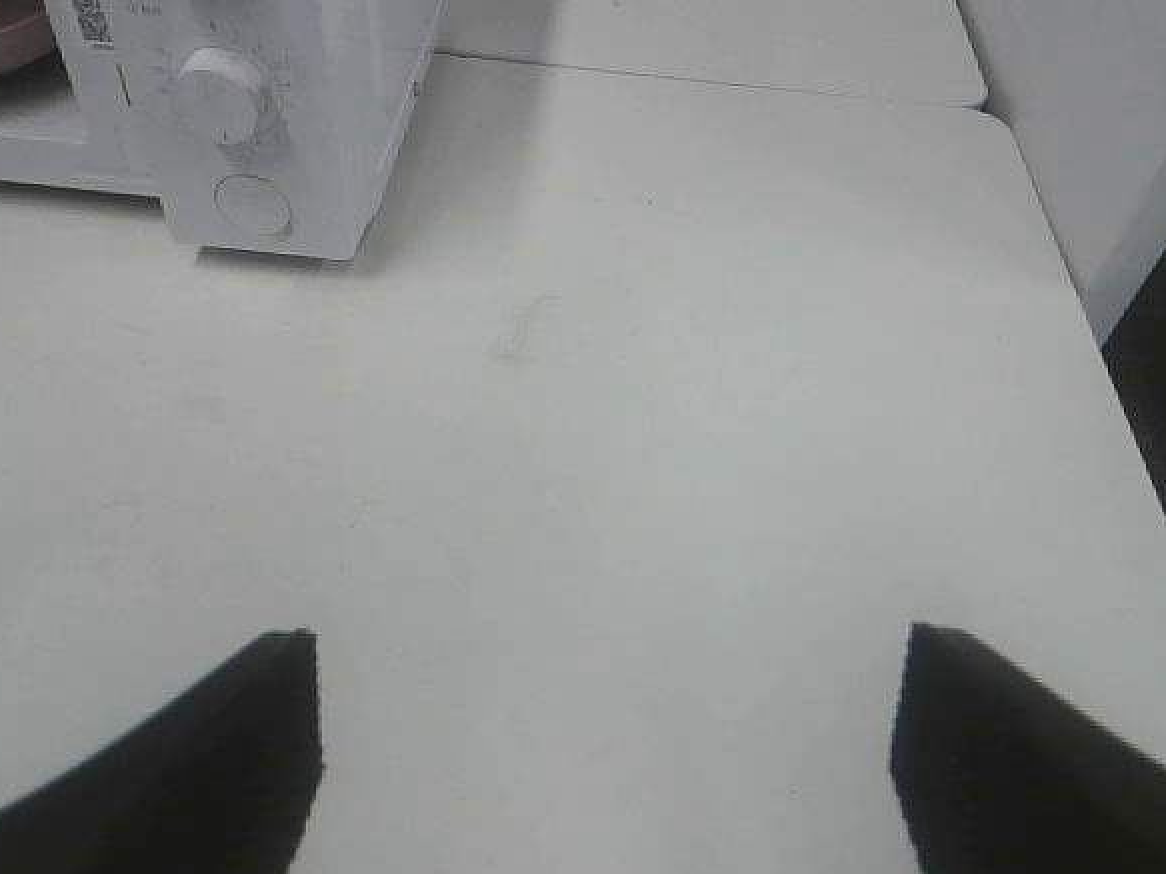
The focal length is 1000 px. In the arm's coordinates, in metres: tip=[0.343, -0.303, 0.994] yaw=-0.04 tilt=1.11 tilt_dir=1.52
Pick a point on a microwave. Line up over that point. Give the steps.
Microwave: pixel (257, 115)
Where the gripper would land: below the image
Error right in the image ≈ -0.139 m
Error up in the image ≈ 0.332 m
Image right, in the arm's axes = (cos(yaw), sin(yaw)) = (cos(-0.04), sin(-0.04)) = (0.999, -0.040)
Image up, in the arm's axes = (-sin(yaw), cos(yaw)) = (0.040, 0.999)
Move = error right × image right + error up × image up = -0.139 × (0.999, -0.040) + 0.332 × (0.040, 0.999) = (-0.126, 0.337) m
New position = tip + move = (0.343, -0.303) + (-0.126, 0.337) = (0.217, 0.034) m
Length of the move = √((-0.126)² + 0.337²) = 0.360 m
Lined up before the move (within 0.02 m)? 0.360 ≥ 0.02, so no
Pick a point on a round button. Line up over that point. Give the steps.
Round button: pixel (257, 209)
Where the gripper would land: below the image
Error right in the image ≈ -0.155 m
Error up in the image ≈ 0.348 m
Image right, in the arm's axes = (cos(yaw), sin(yaw)) = (cos(-0.04), sin(-0.04)) = (0.999, -0.040)
Image up, in the arm's axes = (-sin(yaw), cos(yaw)) = (0.040, 0.999)
Move = error right × image right + error up × image up = -0.155 × (0.999, -0.040) + 0.348 × (0.040, 0.999) = (-0.141, 0.354) m
New position = tip + move = (0.343, -0.303) + (-0.141, 0.354) = (0.202, 0.051) m
Length of the move = √((-0.141)² + 0.354²) = 0.381 m
Lined up before the move (within 0.02 m)? 0.381 ≥ 0.02, so no
